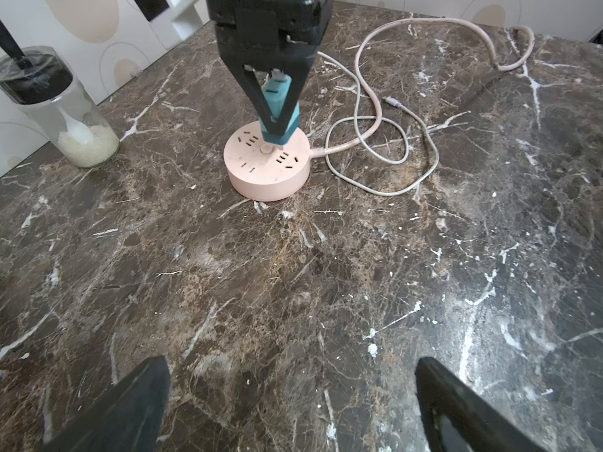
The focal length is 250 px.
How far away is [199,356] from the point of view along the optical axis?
21.2 centimetres

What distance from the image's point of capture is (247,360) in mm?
210

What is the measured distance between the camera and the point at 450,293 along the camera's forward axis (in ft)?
0.785

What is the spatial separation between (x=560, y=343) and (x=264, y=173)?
297mm

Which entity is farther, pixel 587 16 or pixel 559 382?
pixel 587 16

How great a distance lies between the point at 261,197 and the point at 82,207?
0.702 ft

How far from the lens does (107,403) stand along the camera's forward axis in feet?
0.223

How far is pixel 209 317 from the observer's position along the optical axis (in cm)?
22.7

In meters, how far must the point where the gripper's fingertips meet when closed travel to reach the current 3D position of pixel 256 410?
0.132

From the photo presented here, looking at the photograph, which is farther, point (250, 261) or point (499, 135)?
point (499, 135)

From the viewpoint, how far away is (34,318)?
22.6cm

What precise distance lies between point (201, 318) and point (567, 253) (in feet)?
1.167

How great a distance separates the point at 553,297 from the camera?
0.238m

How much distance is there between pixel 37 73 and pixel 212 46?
1.024 ft

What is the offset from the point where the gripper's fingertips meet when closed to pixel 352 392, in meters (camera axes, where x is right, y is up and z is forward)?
(0.043, -0.072, 0.105)

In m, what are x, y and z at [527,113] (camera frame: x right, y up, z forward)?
(0.313, 0.146, 0.365)

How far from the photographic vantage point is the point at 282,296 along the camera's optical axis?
0.237 meters

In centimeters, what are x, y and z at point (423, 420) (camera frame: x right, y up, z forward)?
(4.3, -6.5, 9.2)

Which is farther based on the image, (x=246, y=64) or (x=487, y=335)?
(x=487, y=335)

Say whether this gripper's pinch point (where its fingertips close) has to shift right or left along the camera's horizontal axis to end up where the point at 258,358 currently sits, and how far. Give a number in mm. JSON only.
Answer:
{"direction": "left", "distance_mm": 32}

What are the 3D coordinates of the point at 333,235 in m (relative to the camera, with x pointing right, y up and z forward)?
(0.033, -0.009, 0.269)

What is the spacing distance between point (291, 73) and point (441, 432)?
192mm

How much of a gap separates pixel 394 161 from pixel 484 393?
229 millimetres

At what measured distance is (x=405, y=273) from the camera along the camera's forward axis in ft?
0.816

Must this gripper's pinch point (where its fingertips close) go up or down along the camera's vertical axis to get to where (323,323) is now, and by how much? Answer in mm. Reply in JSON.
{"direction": "down", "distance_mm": 31}

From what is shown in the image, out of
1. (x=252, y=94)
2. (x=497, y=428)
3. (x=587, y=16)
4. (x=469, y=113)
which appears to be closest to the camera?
(x=497, y=428)

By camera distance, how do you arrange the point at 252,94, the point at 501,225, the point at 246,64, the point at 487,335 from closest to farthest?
1. the point at 246,64
2. the point at 252,94
3. the point at 487,335
4. the point at 501,225
